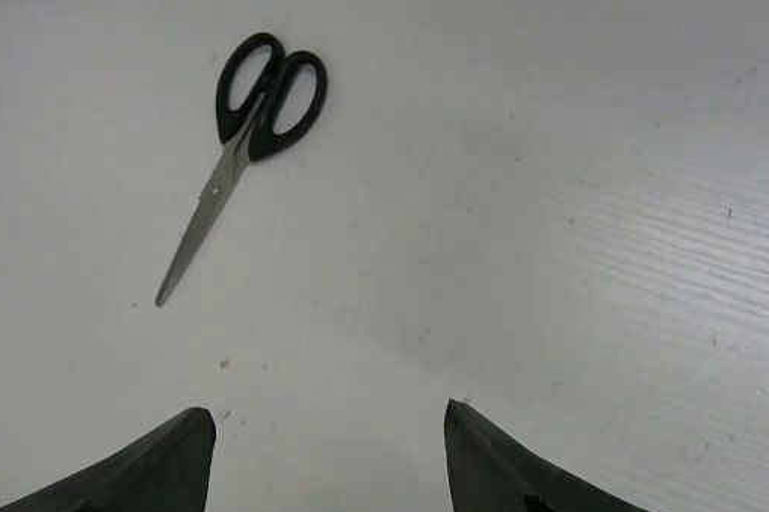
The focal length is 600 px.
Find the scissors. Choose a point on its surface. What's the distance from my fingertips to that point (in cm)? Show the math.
Where the fingertips would meet: pixel (327, 418), depth ≈ 14.9 cm
Scissors: pixel (250, 139), depth ≈ 31.4 cm
Forward = object depth − fingertip depth = 31.4 − 14.9 = 16.5 cm
Right of the fingertips ≈ -4.7 cm
Down from the fingertips ≈ -12.5 cm
Straight-line distance = √(forward² + right² + down²) = √(16.5² + (-4.7)² + (-12.5)²) = 21.2 cm
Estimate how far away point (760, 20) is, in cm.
23.7
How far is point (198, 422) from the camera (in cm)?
13.5
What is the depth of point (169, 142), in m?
0.34
